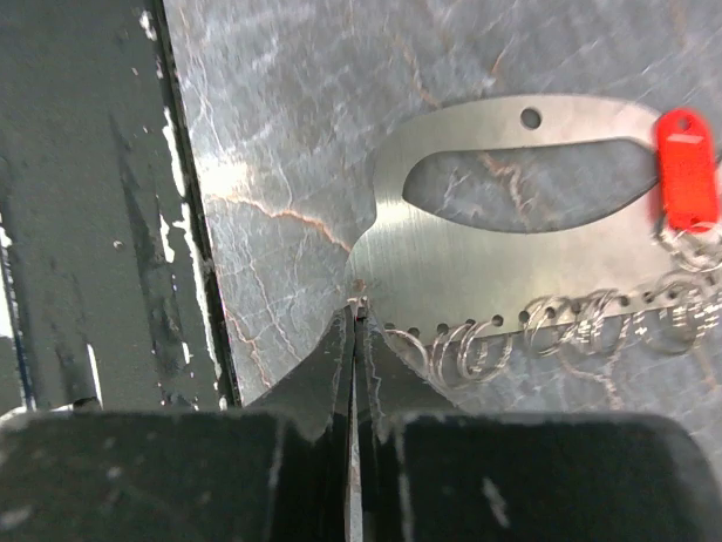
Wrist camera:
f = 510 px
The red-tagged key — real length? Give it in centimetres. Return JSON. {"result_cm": 4.7}
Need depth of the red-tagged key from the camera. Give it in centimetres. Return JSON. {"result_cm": 18.8}
